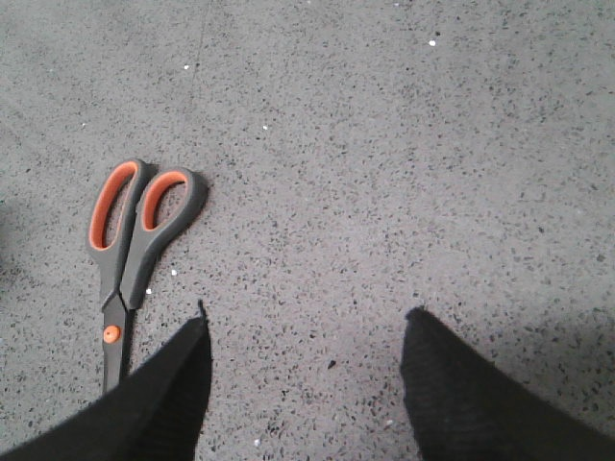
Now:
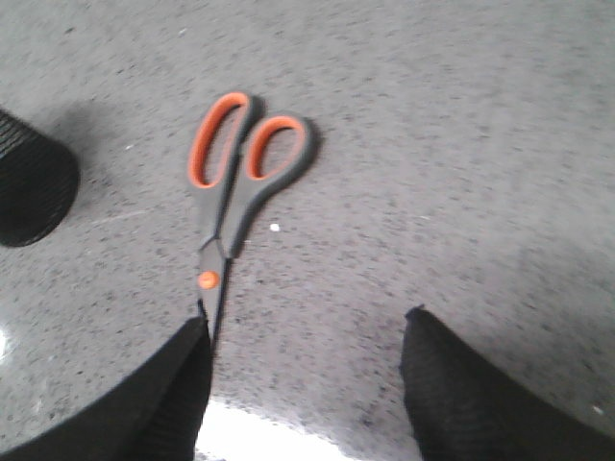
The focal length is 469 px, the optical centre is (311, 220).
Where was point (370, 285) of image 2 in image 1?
[264, 302]
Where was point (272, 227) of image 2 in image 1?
[171, 272]
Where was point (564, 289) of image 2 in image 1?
[430, 261]
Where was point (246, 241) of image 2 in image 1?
[147, 291]
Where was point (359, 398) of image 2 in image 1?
[264, 411]
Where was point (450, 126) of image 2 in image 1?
[316, 150]
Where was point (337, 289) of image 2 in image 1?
[235, 313]
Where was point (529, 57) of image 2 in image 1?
[371, 83]
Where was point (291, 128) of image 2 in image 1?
[182, 182]
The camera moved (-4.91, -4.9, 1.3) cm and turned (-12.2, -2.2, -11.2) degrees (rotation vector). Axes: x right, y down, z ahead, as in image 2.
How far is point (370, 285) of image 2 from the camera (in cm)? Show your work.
In image 1: (264, 302)
Lens distortion: small
Corrected for the turn = (264, 302) rotated by (12.2, 2.2, 11.2) degrees = (277, 193)
Shift in x = 277 − 370 = -93 px
Pixels from centre = 277 − 311 = -34 px
Depth = (focal length × move right − pixels from centre × move ahead) ÷ shift = (469 × (-4.91) − (-34) × 1.3) ÷ (-93) = (-2302.79 − (-44.2)) ÷ (-93) = -2258.59 ÷ (-93) = 24.3 cm
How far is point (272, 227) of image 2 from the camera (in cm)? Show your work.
In image 1: (171, 272)
Lens distortion: small
Corrected for the turn = (171, 272) rotated by (12.2, 2.2, 11.2) degrees = (192, 146)
Shift in y = 146 − 227 = -81 px
Pixels from centre = 146 − 220 = -74 px
Depth = (focal length × move down − pixels from centre × move ahead) ÷ shift = (469 × (-4.9) − (-74) × 1.3) ÷ (-81) = (-2298.1 − (-96.2)) ÷ (-81) = -2201.9 ÷ (-81) = 27.2 cm
